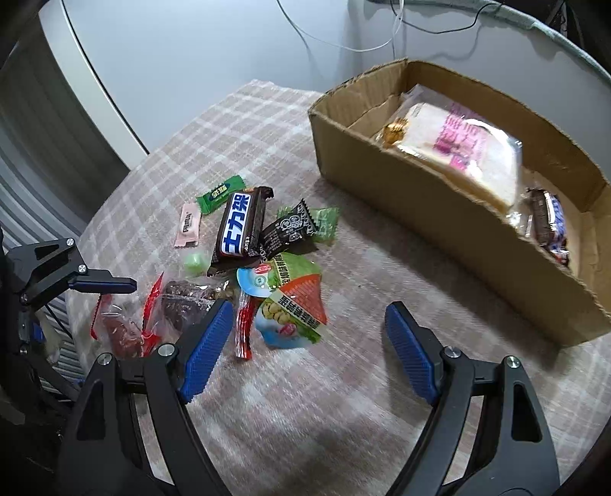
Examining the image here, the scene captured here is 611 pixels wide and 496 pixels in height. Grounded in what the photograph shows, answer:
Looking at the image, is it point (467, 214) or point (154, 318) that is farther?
point (154, 318)

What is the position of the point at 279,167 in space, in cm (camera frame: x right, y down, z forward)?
(-2.5, -6.8, 20.9)

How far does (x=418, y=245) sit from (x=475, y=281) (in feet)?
0.158

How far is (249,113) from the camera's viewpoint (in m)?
0.280

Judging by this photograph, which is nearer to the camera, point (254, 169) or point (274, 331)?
point (274, 331)

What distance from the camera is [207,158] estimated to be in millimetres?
244

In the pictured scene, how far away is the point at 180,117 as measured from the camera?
316 mm

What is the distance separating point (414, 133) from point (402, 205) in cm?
5.5

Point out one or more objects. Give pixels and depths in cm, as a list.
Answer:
- green-orange packet (292,305): 12.2 cm
- dark chocolate bar (241,228): 15.4 cm
- cardboard box (451,217): 10.5 cm
- bread pack (458,152): 13.0 cm

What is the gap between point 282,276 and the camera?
5.24 inches

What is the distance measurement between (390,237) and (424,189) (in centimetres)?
5.2

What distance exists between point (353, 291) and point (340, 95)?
0.144 meters

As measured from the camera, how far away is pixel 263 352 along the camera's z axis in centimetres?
12.8

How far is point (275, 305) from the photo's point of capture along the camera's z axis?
120 mm

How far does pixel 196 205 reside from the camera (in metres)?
0.201

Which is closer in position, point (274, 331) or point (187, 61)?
point (274, 331)

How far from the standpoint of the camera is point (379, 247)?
15.1cm

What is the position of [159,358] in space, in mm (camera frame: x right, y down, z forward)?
(-52, 42, 64)
